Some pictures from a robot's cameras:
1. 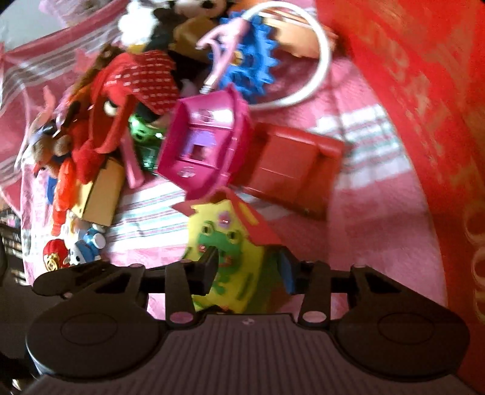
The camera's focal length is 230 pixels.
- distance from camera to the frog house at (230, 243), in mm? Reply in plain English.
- The camera is 165 millimetres from the frog house at (230, 243).
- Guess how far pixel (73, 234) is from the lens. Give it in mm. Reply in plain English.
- 295 millimetres, roughly.
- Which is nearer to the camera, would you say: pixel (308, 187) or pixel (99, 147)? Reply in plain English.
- It looks like pixel (308, 187) is nearer.
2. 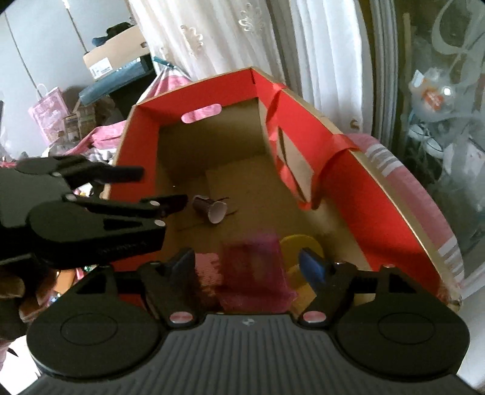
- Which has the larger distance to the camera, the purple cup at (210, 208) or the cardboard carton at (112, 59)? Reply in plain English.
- It would be the cardboard carton.
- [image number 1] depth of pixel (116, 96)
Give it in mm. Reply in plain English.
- It's roughly 231 millimetres from the lens.
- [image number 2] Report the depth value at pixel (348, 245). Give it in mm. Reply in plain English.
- It's 242 millimetres away.
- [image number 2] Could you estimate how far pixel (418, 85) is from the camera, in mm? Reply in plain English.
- Somewhere near 486 millimetres.
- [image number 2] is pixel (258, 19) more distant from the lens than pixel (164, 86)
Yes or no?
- no
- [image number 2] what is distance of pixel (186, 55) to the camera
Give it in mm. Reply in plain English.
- Pixel (186, 55) sits about 493 millimetres away.
